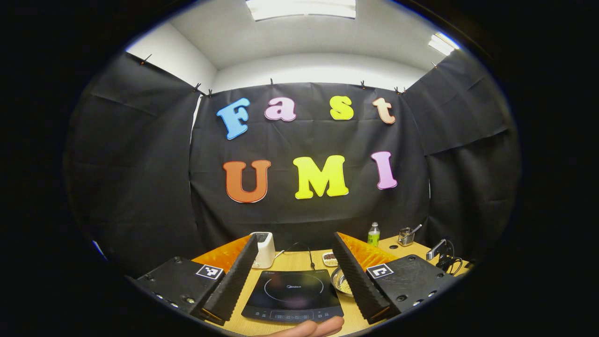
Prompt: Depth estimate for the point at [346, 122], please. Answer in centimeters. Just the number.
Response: 94.3

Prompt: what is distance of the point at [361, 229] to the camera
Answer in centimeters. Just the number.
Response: 82.9

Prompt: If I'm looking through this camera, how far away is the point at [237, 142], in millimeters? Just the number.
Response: 905

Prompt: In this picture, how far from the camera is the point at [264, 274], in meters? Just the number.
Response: 0.451

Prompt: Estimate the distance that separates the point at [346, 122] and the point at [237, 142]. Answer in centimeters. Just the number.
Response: 75.4

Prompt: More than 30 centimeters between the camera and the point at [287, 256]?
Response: yes

